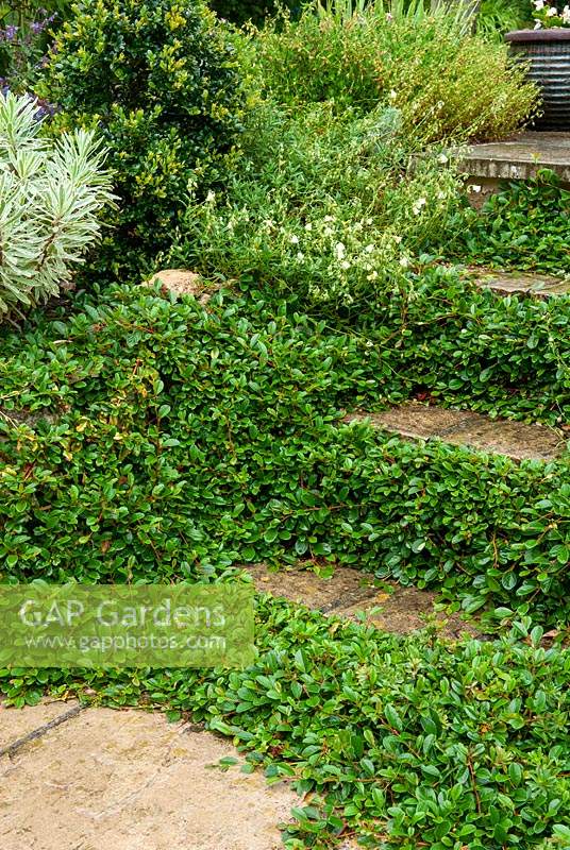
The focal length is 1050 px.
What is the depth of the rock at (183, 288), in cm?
440.6
